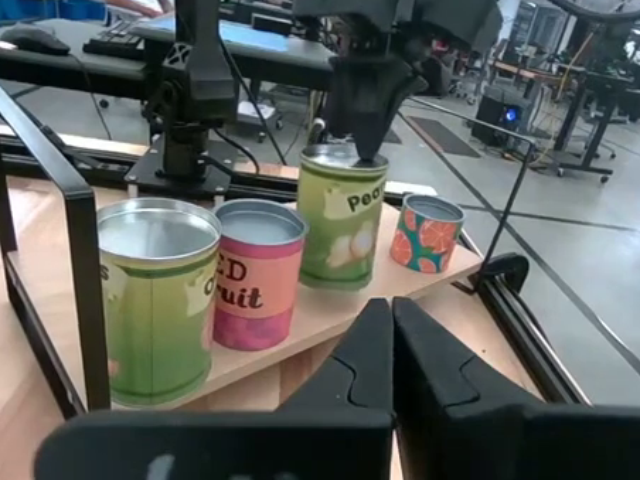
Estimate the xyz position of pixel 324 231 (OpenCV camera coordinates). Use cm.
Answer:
(0.4, -0.7, 35.5)

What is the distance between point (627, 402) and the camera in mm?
1641

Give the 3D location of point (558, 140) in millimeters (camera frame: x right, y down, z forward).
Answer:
(2290, -951, 4286)

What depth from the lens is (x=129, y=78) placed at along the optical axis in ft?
2.84

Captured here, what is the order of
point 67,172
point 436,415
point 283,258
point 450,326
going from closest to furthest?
point 436,415 → point 67,172 → point 283,258 → point 450,326

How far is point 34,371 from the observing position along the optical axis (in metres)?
0.33

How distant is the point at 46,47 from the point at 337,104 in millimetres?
824

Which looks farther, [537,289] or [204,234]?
[537,289]

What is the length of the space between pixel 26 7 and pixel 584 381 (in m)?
4.45

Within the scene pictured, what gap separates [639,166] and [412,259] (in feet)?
19.30

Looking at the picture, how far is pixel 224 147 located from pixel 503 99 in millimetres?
4070

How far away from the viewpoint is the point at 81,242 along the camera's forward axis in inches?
7.56

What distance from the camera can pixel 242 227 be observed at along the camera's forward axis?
30.3 cm

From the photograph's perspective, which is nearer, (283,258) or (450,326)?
(283,258)

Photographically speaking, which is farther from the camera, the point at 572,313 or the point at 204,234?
the point at 572,313

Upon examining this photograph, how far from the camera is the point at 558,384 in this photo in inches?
14.85

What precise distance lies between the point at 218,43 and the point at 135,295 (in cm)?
40.1

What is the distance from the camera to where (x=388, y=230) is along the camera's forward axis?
0.52m

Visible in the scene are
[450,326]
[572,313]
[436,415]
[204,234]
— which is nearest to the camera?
[436,415]

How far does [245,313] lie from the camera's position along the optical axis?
299 millimetres

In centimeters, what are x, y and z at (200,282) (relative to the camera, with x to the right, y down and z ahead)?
(-6.2, 2.2, 24.2)

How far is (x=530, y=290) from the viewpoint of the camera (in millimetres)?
2275

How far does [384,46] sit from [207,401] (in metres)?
0.28
